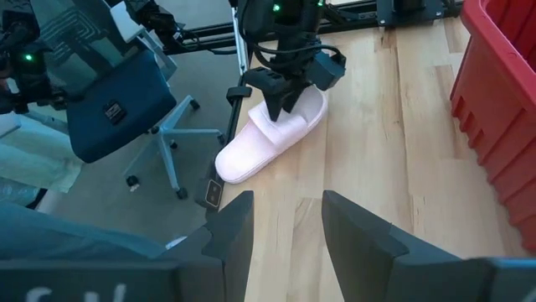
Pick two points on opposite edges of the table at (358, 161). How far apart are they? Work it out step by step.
Actual size ≈ 44.1 cm
Endpoints: (224, 195), (464, 135)
Size in pixels = sqrt((464 - 224)^2 + (195 - 135)^2) = 247 px
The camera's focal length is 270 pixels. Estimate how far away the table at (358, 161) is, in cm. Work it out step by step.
Depth = focal length * actual size / size in pixels = 270 * 44.1 / 247 = 48.2 cm
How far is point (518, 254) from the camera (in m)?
0.36
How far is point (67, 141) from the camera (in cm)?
158.7
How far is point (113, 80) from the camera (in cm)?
128.4
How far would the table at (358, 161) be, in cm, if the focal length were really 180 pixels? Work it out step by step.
Depth = focal length * actual size / size in pixels = 180 * 44.1 / 247 = 32.1 cm
